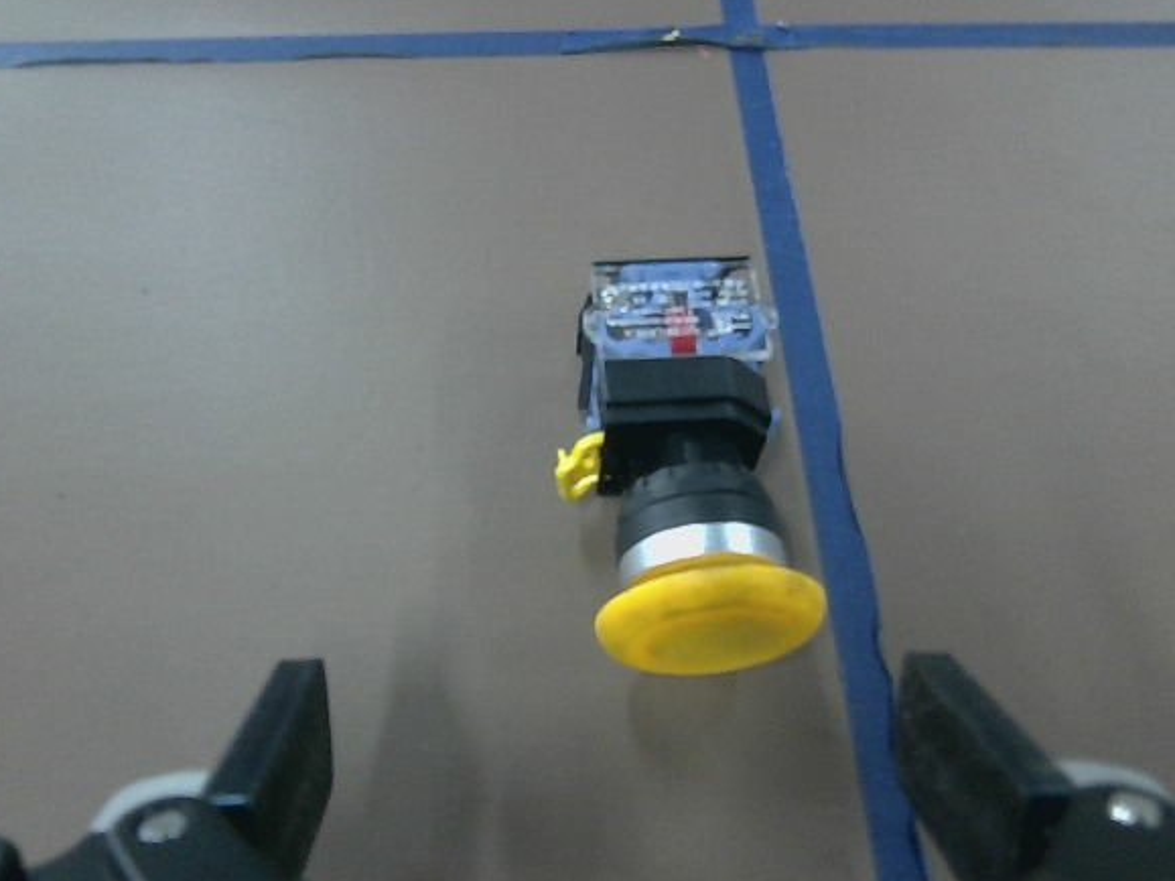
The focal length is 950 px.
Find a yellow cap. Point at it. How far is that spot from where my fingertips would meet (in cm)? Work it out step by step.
Where the fingertips would meet: at (610, 687), depth ≈ 15.9 cm
Yellow cap: at (721, 612), depth ≈ 15.6 cm
Ahead = object depth - fingertip depth = 15.6 - 15.9 = -0.3 cm
Right of the fingertips ≈ 1.8 cm
Down from the fingertips ≈ -1.3 cm
Distance = sqrt(ahead^2 + right^2 + down^2) = sqrt((-0.3)^2 + 1.8^2 + (-1.3)^2) = 2.2 cm
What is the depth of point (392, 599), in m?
0.184
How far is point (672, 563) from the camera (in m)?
0.159
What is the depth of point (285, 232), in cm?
22.7
